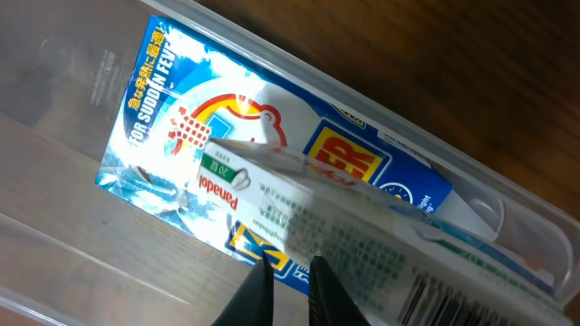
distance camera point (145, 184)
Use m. 0.181 metres
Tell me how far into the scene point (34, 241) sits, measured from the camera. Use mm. 238 millimetres
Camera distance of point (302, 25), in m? 0.176 metres
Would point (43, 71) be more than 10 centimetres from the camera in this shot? Yep
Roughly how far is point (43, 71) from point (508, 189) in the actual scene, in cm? 29.3 centimetres
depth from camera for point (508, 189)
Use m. 0.198 metres
